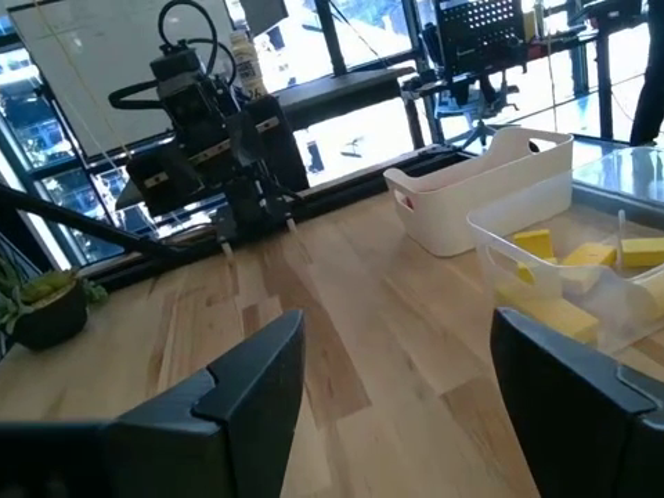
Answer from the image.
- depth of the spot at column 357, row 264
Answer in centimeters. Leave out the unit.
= 54.6
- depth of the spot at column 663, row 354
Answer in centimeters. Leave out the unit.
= 28.4
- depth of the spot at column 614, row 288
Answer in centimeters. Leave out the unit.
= 27.5
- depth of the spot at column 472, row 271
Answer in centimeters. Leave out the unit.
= 45.1
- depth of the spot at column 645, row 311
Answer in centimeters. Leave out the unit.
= 29.0
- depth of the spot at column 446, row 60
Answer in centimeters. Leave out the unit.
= 274.1
